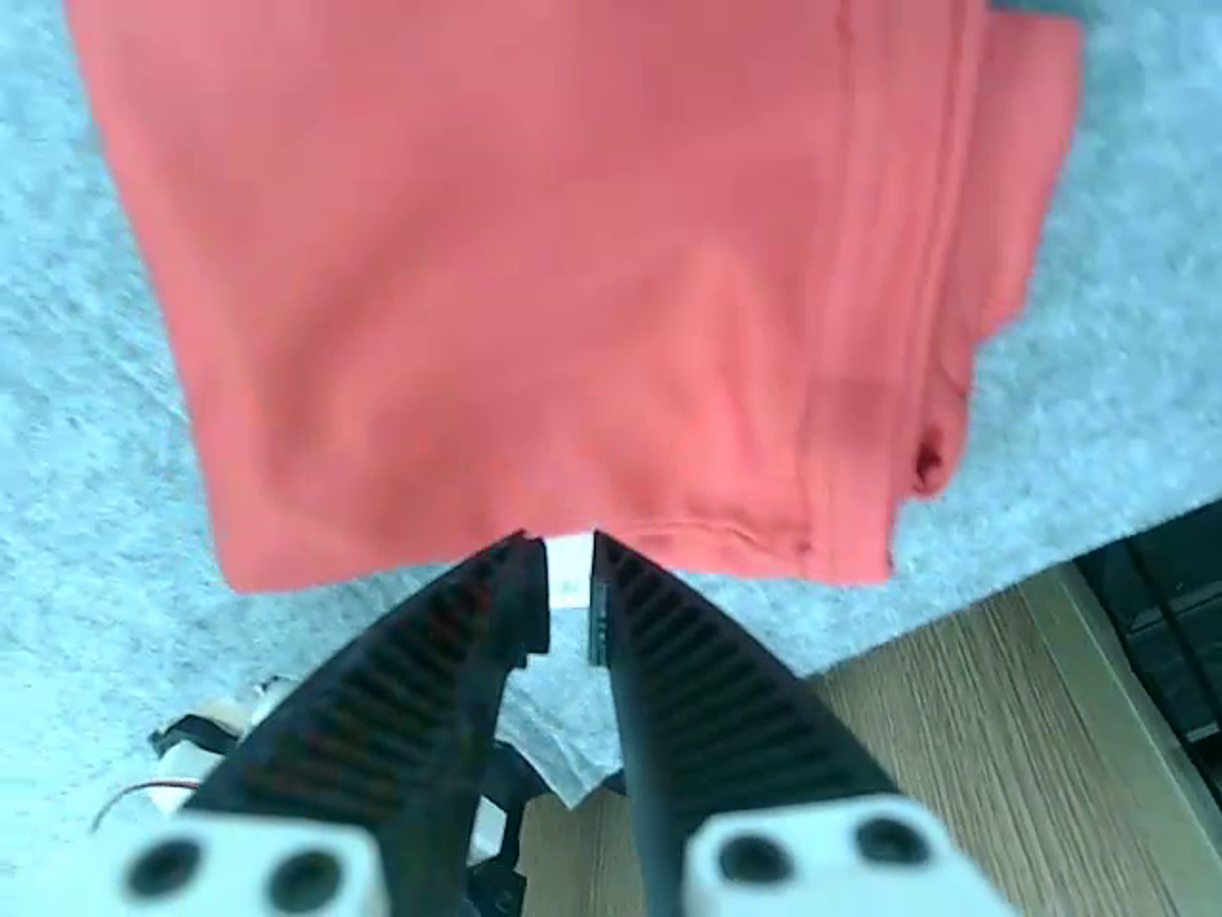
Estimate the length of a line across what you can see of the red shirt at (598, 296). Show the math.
Actual span ≈ 17.4 cm
Edge pixels: (159, 296), (1022, 296)
Span in the image = 1022 − 159 = 863 px
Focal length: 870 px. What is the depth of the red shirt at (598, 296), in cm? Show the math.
Distance = focal length × actual span / span in the image = 870 × 17.4 / 863 = 17.5 cm
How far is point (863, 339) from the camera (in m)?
0.161
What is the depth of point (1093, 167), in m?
0.157
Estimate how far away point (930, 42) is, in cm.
14.0
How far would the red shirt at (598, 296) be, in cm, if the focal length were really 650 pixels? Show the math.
Distance = focal length × actual span / span in the image = 650 × 17.4 / 863 = 13.1 cm
